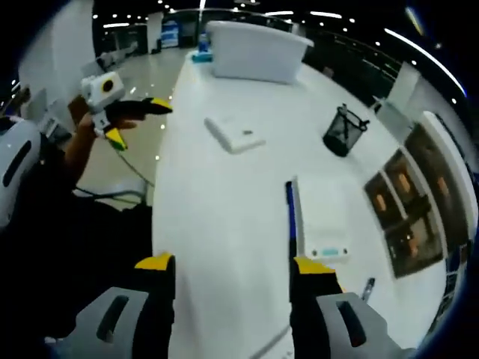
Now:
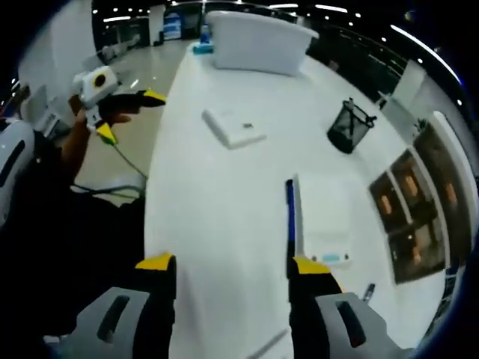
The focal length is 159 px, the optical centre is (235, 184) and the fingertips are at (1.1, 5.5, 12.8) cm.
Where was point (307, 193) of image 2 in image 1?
[306, 194]
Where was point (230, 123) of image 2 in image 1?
[231, 130]
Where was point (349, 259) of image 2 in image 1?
[348, 253]
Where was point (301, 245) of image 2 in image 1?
[302, 243]
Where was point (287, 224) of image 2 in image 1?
[288, 223]
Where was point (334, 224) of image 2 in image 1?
[331, 221]
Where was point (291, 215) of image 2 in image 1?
[291, 214]
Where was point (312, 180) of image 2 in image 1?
[310, 182]
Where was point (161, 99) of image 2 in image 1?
[167, 107]
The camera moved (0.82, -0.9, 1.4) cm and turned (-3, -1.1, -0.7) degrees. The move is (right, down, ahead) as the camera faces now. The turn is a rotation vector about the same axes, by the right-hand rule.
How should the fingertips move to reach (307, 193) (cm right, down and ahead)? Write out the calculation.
Same point in image 1: (306, 194)
Lens distortion: small
With the camera's turn undone = (306, 194) rotated by (3, 1.1, 0.7) degrees = (309, 187)
Shift in y = 187 - 193 = -6 px, too small to triangulate
Depth by eye ≈ 21.0 cm
Right of the camera ≈ 10.3 cm
Down from the camera ≈ 1.2 cm
Offset = (right, down, depth) - fingertips = (10.3, 1.2, 21.0) - (1.1, 5.5, 12.8) = (9.2, -4.3, 8.2) cm
Between the fingers? no
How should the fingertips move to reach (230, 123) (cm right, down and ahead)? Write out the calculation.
Same point in image 1: (231, 130)
Lens distortion: small
With the camera's turn undone = (231, 130) rotated by (3, 1.1, 0.7) degrees = (235, 121)
Shift in x = 235 - 230 = 5 px, too small to triangulate
Depth by eye ≈ 27.4 cm
Right of the camera ≈ -0.9 cm
Down from the camera ≈ -11.1 cm
Offset = (right, down, depth) - fingertips = (-0.9, -11.1, 27.4) - (1.1, 5.5, 12.8) = (-2.0, -16.6, 14.6) cm
Between the fingers? no
